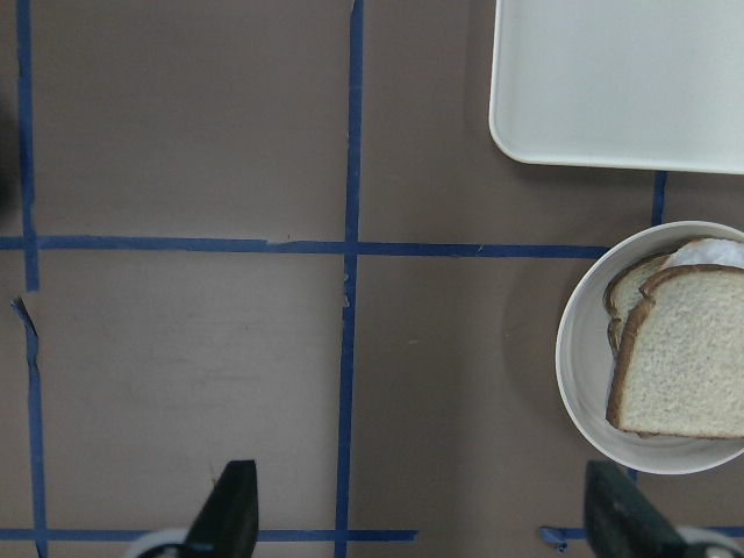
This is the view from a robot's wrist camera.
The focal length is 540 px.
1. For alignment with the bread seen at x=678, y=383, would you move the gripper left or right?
Right
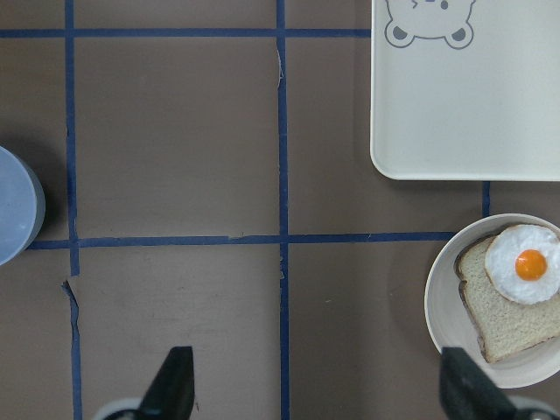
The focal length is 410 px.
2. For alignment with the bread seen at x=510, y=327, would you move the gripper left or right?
Right
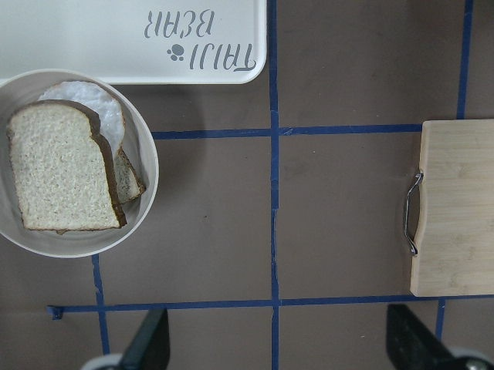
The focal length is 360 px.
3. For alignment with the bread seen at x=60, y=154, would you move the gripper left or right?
Left
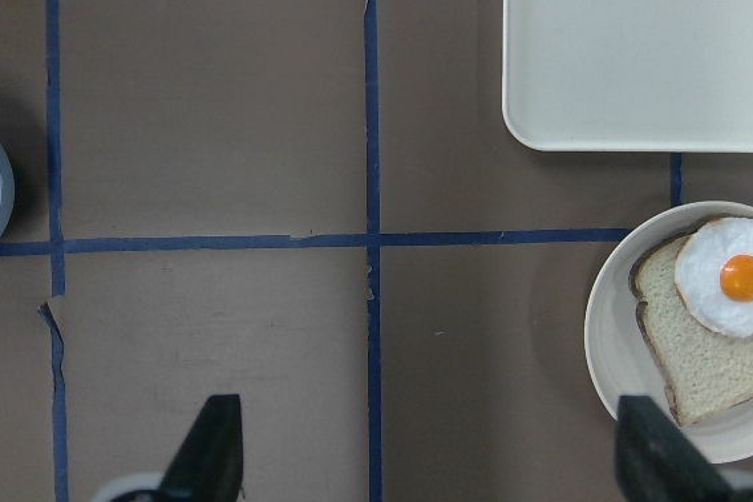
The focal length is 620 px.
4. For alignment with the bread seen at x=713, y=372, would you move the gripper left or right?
Right
